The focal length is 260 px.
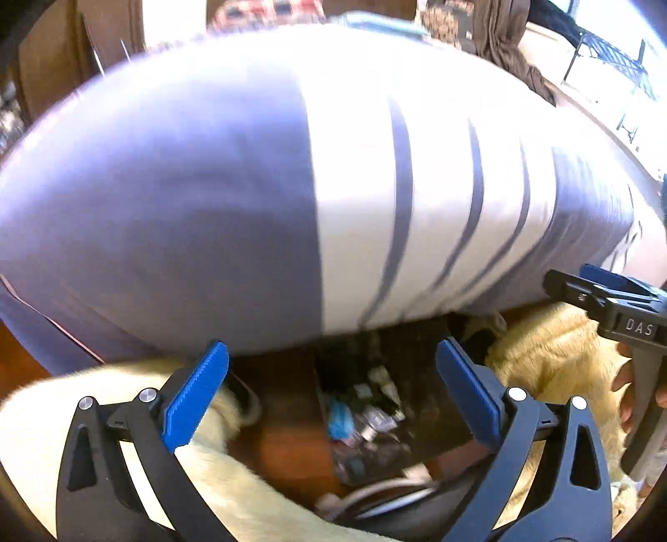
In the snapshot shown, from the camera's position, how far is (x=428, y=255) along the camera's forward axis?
164 mm

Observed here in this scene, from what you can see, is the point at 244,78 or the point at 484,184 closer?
the point at 244,78

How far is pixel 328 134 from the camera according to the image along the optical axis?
0.11m

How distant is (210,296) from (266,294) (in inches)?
1.50

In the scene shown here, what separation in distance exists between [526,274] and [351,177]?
24.1 centimetres

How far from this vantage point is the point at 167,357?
0.26 m

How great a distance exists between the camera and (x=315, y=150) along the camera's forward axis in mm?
112

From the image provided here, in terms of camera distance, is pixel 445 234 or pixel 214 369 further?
pixel 445 234

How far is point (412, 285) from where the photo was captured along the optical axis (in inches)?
7.81

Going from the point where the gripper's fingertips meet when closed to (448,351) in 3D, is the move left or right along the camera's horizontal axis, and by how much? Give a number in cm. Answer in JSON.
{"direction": "right", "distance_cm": 4.8}

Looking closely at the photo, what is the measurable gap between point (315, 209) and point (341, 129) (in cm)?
4.2

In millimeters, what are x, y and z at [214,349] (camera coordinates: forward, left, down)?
(97, 51, 34)

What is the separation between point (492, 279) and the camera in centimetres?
23.0

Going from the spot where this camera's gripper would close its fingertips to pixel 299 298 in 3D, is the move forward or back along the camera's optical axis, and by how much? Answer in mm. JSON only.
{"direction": "forward", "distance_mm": 48}

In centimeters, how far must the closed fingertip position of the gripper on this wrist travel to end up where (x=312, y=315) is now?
8.0

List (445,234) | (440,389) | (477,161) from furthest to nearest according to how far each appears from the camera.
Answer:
(440,389) → (445,234) → (477,161)

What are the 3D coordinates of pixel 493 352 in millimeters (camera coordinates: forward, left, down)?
(382, -288, 149)

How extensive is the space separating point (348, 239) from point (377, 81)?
9.5 centimetres

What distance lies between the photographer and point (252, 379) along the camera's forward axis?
0.46 metres

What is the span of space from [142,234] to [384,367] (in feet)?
1.57

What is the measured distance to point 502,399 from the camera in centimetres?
6.1

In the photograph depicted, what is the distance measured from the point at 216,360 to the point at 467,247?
16.9cm

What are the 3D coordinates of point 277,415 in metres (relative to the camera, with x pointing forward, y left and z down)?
(0.434, 0.110, 0.284)

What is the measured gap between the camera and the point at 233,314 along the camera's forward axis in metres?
0.18

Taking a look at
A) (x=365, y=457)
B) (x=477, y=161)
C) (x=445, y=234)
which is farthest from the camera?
(x=365, y=457)

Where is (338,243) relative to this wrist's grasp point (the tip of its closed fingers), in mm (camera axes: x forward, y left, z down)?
(9, -3, -49)

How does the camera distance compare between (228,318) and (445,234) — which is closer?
(445,234)
